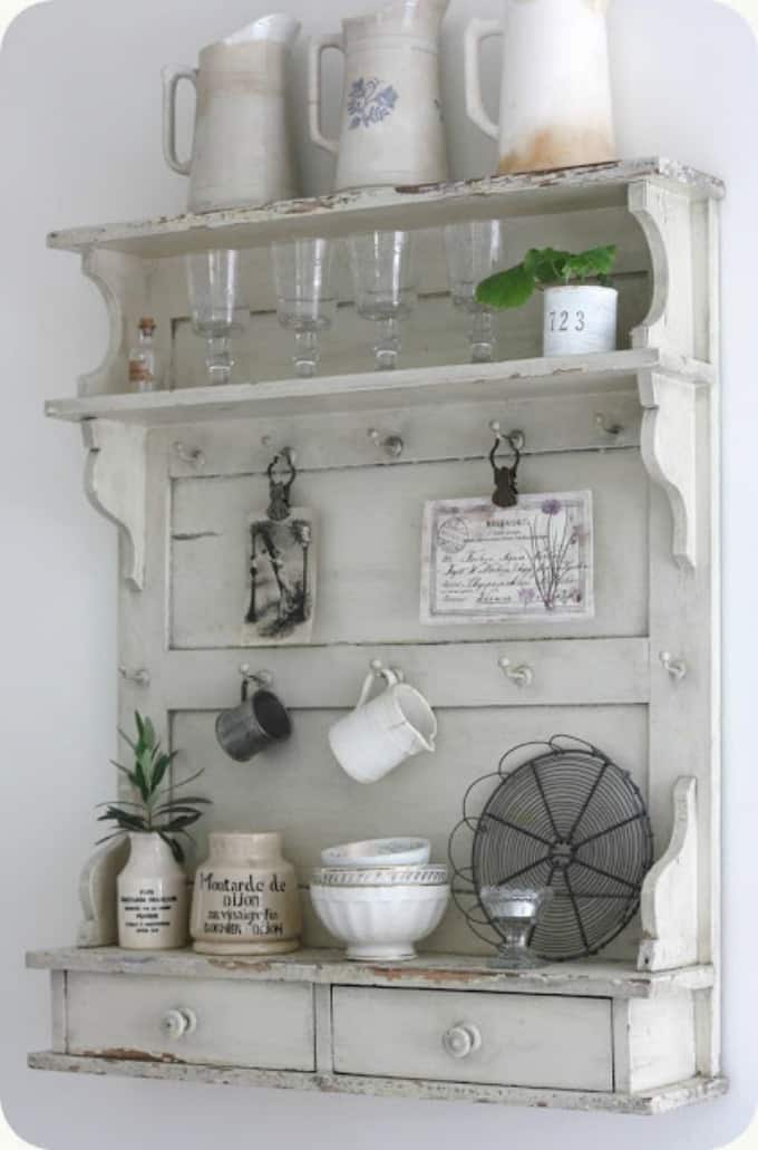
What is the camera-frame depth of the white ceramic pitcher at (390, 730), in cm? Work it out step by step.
Edge pixels: (415, 688), (355, 781)
Real size across the line of sight: about 13.6 cm
Size in pixels = sqrt((415 - 355)^2 + (781 - 688)^2) = 111 px
Focal length: about 2290 px
Distance = focal length * real size / size in pixels = 2290 * 13.6 / 111 = 280.6 cm
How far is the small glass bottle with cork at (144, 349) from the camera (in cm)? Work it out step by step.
Edge pixels: (143, 316), (142, 391)
Real size across the line of sight: about 9.8 cm
Size in pixels = sqrt((143 - 142)^2 + (391 - 316)^2) = 75 px
Distance = focal length * real size / size in pixels = 2290 * 9.8 / 75 = 299.2 cm
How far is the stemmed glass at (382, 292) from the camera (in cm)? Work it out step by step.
Edge pixels: (376, 231), (390, 370)
Real size across the line of sight: about 17.0 cm
Size in pixels = sqrt((390 - 376)^2 + (370 - 231)^2) = 140 px
Distance = focal length * real size / size in pixels = 2290 * 17.0 / 140 = 278.1 cm
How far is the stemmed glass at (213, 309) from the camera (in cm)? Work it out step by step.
Edge pixels: (210, 251), (226, 383)
Real size across the line of sight: about 16.7 cm
Size in pixels = sqrt((226 - 210)^2 + (383 - 251)^2) = 133 px
Distance = focal length * real size / size in pixels = 2290 * 16.7 / 133 = 287.5 cm
